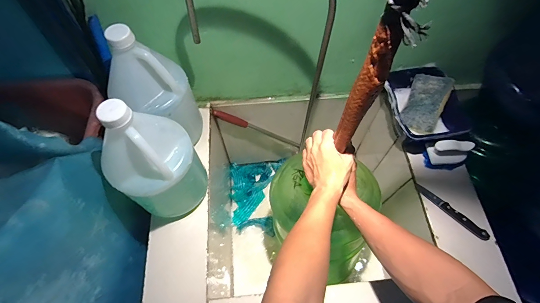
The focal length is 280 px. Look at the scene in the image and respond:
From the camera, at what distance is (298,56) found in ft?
2.170

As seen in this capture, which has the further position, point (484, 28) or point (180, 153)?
point (484, 28)

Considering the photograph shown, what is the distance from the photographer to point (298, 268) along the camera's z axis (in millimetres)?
329

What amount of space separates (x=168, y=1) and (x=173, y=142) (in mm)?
254

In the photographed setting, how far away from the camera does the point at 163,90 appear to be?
55.5 centimetres

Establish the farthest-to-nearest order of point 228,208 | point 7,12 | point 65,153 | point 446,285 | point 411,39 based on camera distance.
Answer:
point 228,208
point 7,12
point 65,153
point 446,285
point 411,39

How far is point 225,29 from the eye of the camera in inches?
23.14

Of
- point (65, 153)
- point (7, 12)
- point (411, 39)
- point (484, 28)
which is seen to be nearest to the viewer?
point (411, 39)

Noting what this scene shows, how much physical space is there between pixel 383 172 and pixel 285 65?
58.3 centimetres

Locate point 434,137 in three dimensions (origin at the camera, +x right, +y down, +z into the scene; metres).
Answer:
(0.377, -0.033, 0.632)

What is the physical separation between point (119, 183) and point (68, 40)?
30.9 centimetres

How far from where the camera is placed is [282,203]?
623 mm

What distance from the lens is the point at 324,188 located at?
1.557 ft

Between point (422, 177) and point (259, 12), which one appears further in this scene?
point (422, 177)

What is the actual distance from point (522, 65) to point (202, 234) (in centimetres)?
90.9

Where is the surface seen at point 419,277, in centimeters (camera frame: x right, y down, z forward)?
(21.5, 18.1, 39.1)

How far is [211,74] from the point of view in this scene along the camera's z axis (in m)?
0.696

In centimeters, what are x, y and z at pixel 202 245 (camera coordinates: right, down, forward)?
(-13.9, 19.7, 59.2)

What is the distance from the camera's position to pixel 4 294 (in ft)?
1.043

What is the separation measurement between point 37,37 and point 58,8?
0.365 feet

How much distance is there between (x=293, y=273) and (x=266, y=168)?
2.456 ft

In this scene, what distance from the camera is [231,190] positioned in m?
1.028

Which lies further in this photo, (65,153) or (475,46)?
(475,46)
